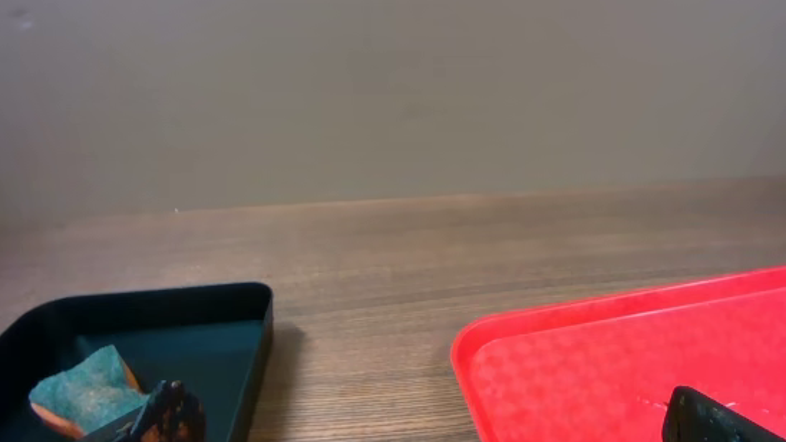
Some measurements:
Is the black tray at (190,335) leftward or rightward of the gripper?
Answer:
left
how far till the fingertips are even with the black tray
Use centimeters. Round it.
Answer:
24
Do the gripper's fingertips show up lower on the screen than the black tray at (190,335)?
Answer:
yes
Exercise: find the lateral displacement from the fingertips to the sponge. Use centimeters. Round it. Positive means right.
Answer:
-22
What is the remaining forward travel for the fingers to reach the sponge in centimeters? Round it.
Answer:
15
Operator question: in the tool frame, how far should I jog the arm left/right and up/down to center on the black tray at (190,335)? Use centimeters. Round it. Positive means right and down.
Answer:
(-20, 16)
